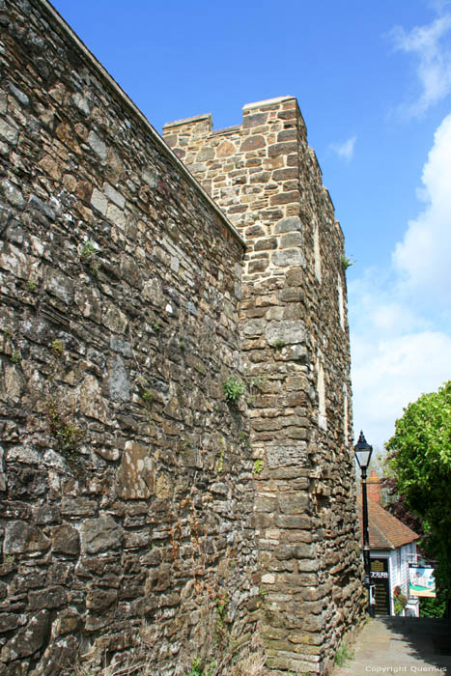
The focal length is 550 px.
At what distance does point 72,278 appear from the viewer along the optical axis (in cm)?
377

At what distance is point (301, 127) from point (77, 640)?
282 inches

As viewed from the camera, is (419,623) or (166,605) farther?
(419,623)

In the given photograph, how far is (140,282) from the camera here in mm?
4648

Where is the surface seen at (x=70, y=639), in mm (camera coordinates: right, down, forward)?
(-914, 1774, 3227)

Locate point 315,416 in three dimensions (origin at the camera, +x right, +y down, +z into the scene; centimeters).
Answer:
(116, 101, 707)

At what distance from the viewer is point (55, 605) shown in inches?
124

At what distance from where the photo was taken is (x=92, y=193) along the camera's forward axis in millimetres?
4145

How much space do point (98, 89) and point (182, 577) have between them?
4.06 m

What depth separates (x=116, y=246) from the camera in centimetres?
438

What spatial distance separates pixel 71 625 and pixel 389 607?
21.7 meters

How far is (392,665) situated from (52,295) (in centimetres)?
613

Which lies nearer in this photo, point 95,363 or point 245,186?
point 95,363

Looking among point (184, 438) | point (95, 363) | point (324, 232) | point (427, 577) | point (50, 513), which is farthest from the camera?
point (427, 577)

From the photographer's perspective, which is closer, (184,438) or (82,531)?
(82,531)

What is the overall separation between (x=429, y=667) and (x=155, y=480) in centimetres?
459

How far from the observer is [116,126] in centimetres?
459

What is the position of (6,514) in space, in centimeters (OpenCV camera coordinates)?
(-117, 94, 292)

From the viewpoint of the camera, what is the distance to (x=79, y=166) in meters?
4.04

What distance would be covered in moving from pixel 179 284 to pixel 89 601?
2.95 meters

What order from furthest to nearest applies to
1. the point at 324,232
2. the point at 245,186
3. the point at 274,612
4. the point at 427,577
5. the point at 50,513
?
the point at 427,577 > the point at 324,232 > the point at 245,186 > the point at 274,612 > the point at 50,513

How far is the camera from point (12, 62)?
135 inches

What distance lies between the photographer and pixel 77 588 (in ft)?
11.0
